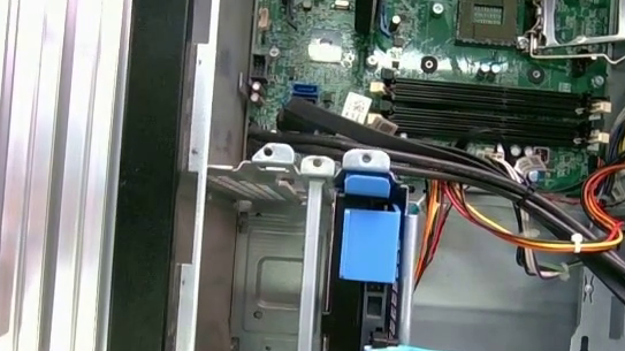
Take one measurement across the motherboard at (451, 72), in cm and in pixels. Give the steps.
Physical size: about 24.3 cm
Edges: (251, 69), (606, 75)
Size in the image = sqrt((606 - 251)^2 + (75 - 69)^2) = 355 px
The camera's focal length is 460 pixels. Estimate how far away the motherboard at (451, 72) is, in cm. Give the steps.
Distance = focal length * physical size / size in the image = 460 * 24.3 / 355 = 31.5 cm
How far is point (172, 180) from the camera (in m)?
0.149
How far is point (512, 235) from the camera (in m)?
0.236
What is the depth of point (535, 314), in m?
0.330
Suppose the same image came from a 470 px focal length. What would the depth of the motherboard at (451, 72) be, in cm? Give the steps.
Distance = focal length * physical size / size in the image = 470 * 24.3 / 355 = 32.2 cm
